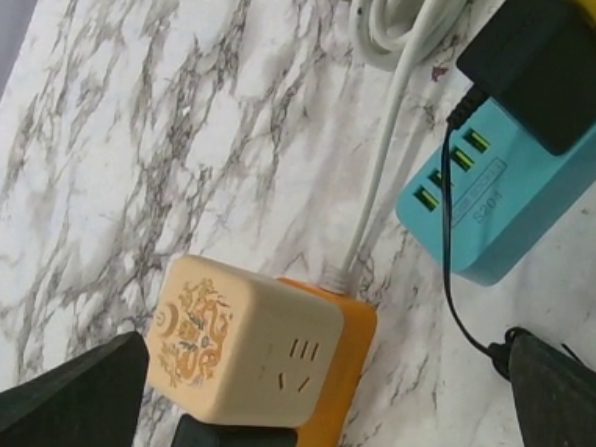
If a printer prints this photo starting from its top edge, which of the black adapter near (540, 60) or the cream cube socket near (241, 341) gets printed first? the black adapter
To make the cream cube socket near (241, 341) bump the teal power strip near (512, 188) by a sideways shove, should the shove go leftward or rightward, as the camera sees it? rightward
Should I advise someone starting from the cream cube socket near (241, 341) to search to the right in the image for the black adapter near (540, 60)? yes
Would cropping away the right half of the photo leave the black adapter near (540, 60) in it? no
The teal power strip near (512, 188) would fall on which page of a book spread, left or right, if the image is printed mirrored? left
